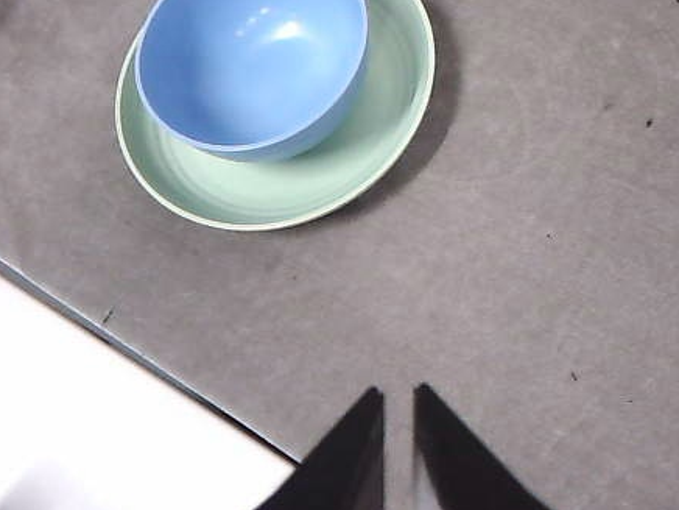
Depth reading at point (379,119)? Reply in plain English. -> It's about 41.7cm away.
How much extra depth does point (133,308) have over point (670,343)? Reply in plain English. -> I'd say 8.5cm.
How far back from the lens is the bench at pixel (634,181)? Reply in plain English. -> Close to 37.0cm.
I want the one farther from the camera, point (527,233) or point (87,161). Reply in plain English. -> That would be point (87,161).
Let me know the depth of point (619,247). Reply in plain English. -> Around 36.2cm.
